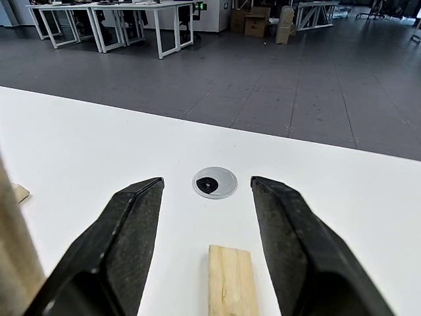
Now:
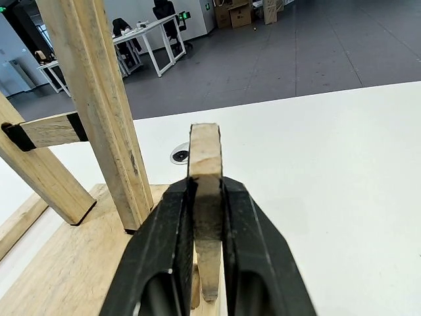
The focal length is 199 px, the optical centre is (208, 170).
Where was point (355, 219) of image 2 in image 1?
out of view
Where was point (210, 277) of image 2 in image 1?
out of view
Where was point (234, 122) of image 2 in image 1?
[273, 158]
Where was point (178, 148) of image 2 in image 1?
[202, 173]
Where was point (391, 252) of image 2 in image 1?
out of view
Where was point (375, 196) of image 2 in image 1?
out of view
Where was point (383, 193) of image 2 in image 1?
out of view
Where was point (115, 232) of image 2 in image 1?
hidden
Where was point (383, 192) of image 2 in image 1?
out of view
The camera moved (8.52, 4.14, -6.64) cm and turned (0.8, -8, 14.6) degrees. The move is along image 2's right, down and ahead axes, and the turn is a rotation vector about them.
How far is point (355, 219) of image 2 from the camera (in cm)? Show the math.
Same point in image 1: out of view, so can't triangulate
Depth: about 18.1 cm
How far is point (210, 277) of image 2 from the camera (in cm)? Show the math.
Same point in image 1: out of view, so can't triangulate
Depth: about 11.6 cm
